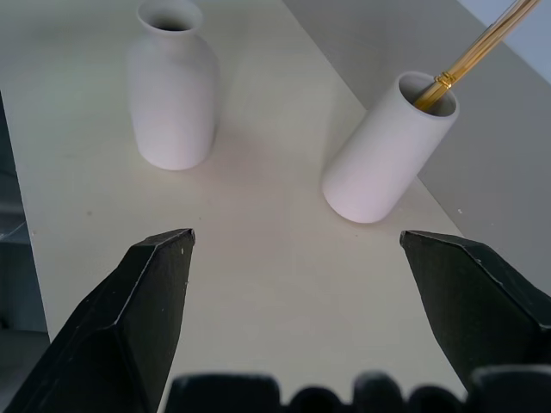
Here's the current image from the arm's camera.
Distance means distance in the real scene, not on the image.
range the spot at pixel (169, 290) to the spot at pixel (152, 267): 1.2 centimeters
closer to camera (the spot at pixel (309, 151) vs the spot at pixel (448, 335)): the spot at pixel (448, 335)
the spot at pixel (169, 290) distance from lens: 8.1 centimeters
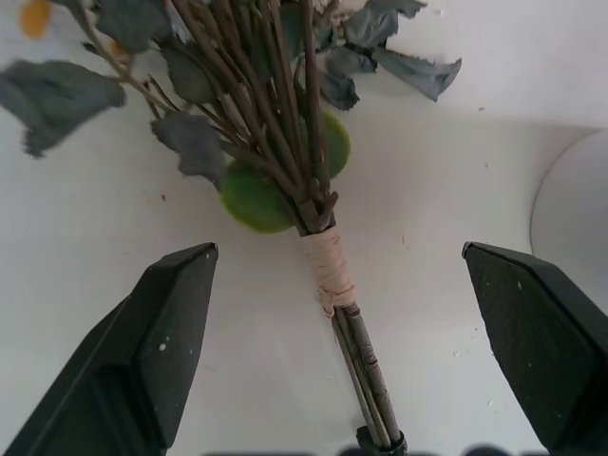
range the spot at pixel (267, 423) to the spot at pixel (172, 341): 8.6 centimeters
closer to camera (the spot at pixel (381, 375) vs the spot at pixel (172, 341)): the spot at pixel (172, 341)
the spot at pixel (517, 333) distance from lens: 7.9 centimeters
